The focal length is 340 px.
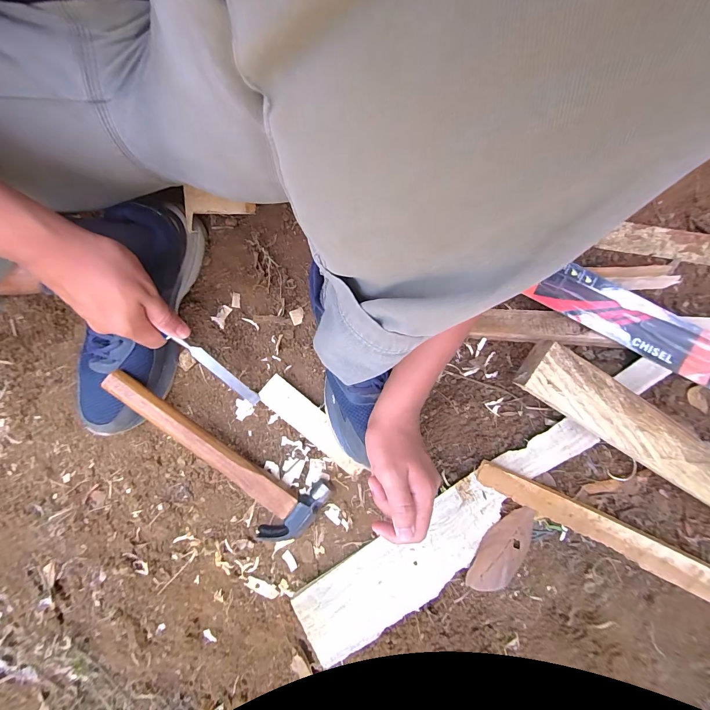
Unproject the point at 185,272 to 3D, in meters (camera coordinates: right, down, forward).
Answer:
(-0.220, -0.107, 0.443)

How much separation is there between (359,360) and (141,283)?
0.715 ft

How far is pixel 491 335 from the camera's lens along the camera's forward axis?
1.527 feet

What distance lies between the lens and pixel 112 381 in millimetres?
373

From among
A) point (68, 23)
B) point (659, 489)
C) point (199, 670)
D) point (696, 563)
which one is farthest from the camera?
point (199, 670)

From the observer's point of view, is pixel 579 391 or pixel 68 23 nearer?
pixel 68 23

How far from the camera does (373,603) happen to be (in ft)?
1.26

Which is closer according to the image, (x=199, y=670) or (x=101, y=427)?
(x=101, y=427)

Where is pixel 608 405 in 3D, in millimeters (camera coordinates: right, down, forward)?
(272, 54, 366)

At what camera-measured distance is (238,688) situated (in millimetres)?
548

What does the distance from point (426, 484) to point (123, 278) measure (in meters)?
0.32

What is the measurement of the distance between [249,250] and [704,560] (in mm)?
662

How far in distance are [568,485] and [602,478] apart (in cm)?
4.3

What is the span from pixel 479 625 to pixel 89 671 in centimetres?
62.1

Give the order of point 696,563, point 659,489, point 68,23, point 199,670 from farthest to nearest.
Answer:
point 199,670
point 659,489
point 696,563
point 68,23

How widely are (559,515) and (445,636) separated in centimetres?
19.6

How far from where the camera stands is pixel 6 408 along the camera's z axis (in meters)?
0.45

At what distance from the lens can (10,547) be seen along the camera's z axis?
1.658ft

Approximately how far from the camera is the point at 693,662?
0.37 meters

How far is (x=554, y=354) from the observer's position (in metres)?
0.37

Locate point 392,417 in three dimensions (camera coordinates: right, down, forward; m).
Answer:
(0.036, 0.060, 0.330)

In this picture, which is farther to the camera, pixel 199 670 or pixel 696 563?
pixel 199 670

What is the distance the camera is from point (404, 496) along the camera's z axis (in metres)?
0.30
